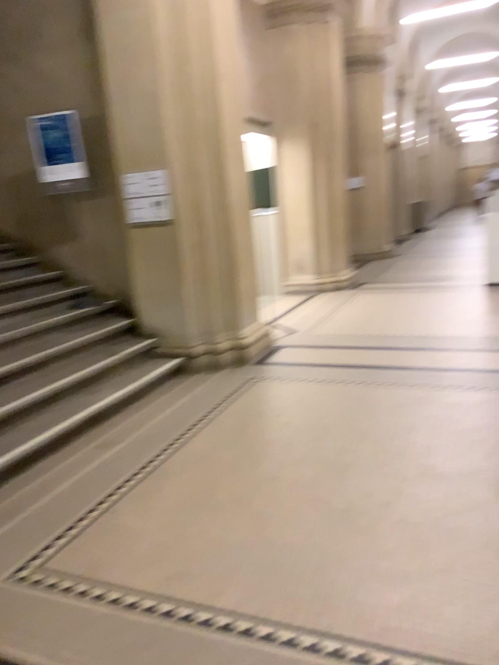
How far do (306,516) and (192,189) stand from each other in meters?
3.22

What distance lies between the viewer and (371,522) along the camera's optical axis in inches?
98.7

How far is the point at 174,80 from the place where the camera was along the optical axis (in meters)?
4.63

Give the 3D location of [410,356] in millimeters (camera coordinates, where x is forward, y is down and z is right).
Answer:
(4914, 227, 1434)

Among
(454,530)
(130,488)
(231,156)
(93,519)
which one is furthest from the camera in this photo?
(231,156)

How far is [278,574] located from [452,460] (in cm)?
131

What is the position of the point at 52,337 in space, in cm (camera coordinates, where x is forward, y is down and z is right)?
(474, 6, -171)

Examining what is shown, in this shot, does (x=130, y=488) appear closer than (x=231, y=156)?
Yes

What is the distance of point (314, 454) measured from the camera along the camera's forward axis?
323cm

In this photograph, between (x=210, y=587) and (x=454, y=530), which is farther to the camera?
(x=454, y=530)

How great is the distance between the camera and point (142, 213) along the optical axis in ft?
16.1

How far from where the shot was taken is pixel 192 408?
4137mm

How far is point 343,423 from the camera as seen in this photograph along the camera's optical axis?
3.64 m

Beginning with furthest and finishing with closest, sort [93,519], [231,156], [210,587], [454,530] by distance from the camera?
[231,156]
[93,519]
[454,530]
[210,587]

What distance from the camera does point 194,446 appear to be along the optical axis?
3475 millimetres

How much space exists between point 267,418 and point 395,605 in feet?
6.32

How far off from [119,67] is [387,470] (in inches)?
154

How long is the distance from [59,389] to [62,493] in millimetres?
1253

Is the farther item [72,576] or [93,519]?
[93,519]

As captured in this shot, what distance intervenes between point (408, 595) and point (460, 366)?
289 cm

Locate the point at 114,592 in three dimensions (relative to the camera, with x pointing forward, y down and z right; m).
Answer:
(2.19, 1.04, -0.54)

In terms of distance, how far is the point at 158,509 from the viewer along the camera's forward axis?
2.78 metres

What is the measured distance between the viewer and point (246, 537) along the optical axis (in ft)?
8.11
